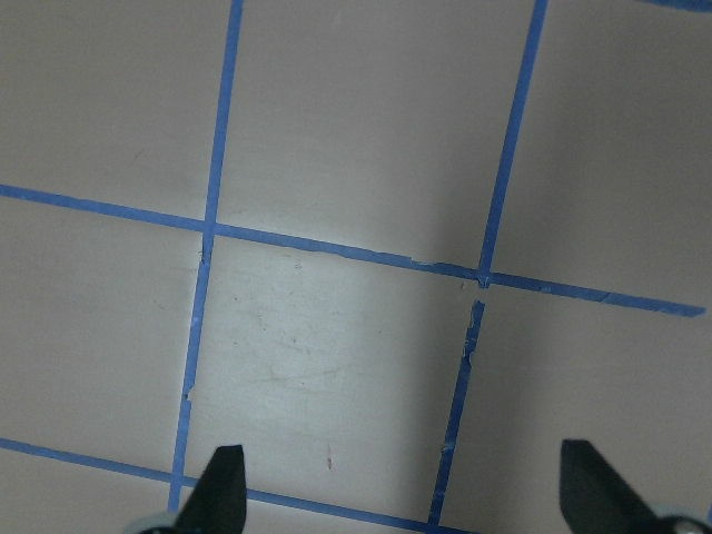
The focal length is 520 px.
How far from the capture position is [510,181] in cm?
42.5

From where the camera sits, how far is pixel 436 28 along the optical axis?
0.412 m

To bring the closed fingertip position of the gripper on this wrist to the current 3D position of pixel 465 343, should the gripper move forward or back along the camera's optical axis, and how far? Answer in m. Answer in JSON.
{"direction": "forward", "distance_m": 0.286}

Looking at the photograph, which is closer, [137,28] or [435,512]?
[137,28]

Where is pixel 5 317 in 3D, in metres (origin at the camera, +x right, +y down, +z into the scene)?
(-0.325, 0.045, 0.472)

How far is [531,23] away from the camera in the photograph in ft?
1.335

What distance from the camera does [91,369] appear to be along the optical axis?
473 mm

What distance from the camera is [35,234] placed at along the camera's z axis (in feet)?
1.504

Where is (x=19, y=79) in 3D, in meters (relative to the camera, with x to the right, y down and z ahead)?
(-0.291, -0.163, 0.440)

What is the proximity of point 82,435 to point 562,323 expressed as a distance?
44.8 cm

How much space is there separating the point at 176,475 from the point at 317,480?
133 mm

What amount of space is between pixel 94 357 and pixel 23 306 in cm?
7.9

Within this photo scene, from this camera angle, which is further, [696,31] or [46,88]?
[46,88]

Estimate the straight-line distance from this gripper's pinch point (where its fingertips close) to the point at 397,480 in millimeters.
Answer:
337

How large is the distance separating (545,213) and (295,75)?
236 millimetres

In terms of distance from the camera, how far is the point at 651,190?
419 mm

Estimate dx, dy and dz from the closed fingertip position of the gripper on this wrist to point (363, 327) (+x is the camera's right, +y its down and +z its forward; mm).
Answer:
(-9, -6, 290)

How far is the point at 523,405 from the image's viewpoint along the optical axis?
45.1 centimetres

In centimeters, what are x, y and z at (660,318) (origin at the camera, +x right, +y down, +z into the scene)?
(25.3, 4.2, 43.2)

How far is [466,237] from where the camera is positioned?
0.434m

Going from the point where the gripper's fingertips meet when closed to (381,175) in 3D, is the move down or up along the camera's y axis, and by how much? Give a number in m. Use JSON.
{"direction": "up", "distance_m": 0.136}

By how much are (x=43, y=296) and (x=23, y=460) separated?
16.4 cm

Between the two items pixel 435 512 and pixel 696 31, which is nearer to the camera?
pixel 696 31

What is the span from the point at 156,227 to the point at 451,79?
279 mm

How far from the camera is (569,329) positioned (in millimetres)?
439
